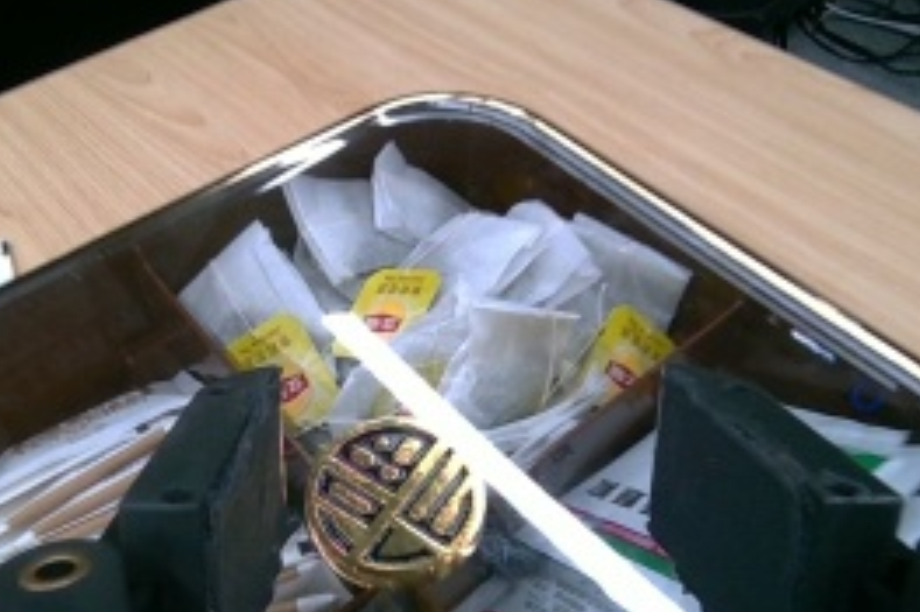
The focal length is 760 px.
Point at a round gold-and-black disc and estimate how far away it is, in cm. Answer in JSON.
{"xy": [397, 498], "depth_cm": 13.8}
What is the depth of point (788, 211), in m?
0.308
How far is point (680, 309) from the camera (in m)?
0.225
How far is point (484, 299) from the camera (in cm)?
20.7
